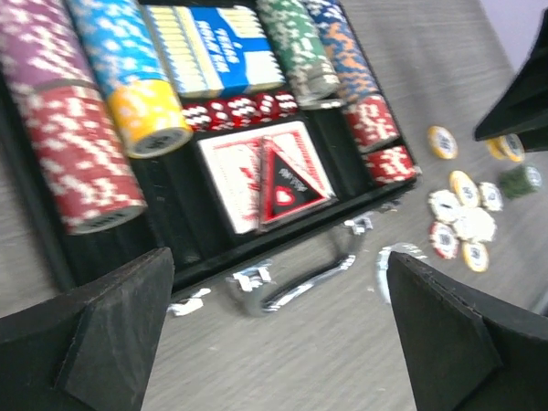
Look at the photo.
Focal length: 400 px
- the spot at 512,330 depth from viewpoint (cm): 6.9
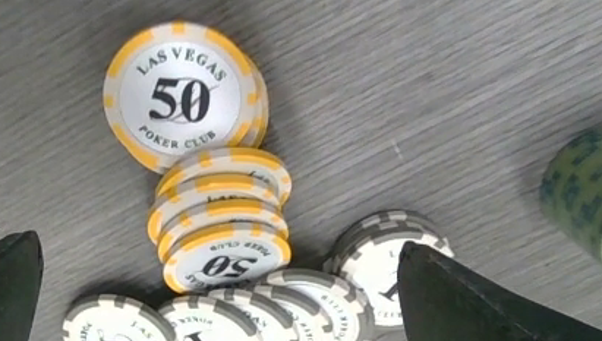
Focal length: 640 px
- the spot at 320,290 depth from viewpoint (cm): 20.0
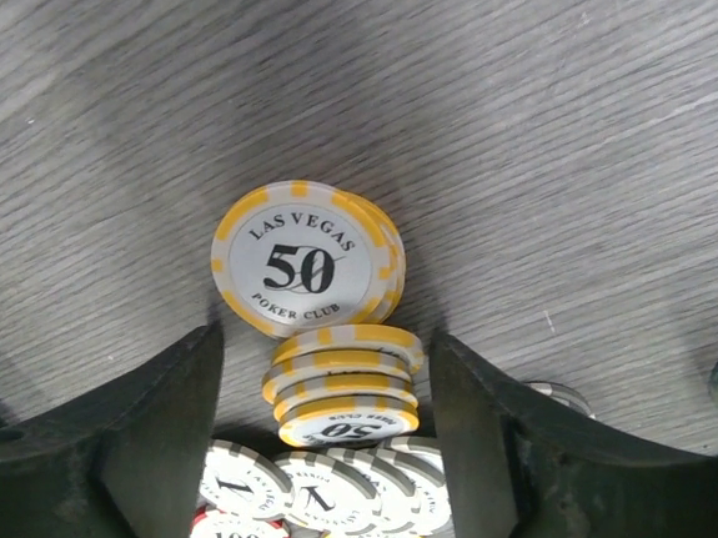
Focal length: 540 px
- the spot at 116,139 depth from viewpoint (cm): 12.1
